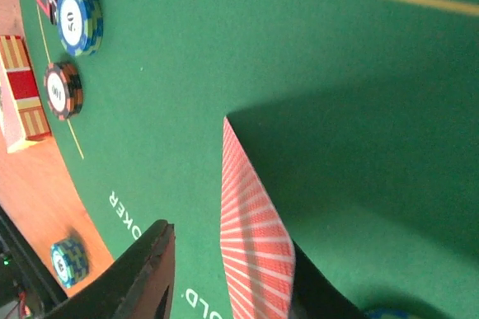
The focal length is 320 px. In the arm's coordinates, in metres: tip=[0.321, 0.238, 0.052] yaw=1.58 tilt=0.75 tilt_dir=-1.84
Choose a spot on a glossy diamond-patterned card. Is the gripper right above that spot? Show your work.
Glossy diamond-patterned card: pixel (256, 242)
Going straight down, the gripper lands at: (247, 221)
Error right in the picture ≈ 0.011 m
Error up in the picture ≈ 0.002 m
Picture right, in the arm's axes = (cos(yaw), sin(yaw)) = (cos(1.58), sin(1.58)) = (-0.009, 1.000)
Picture up, in the arm's axes = (-sin(yaw), cos(yaw)) = (-1.000, -0.009)
Move = error right × picture right + error up × picture up = 0.011 × (-0.009, 1.000) + 0.002 × (-1.000, -0.009) = (-0.002, 0.011) m
New position = tip + move = (0.321, 0.238) + (-0.002, 0.011) = (0.319, 0.249) m
Length of the move = √((-0.002)² + 0.011²) = 0.011 m
Lined up (within 0.02 m)? 0.011 < 0.02, so yes
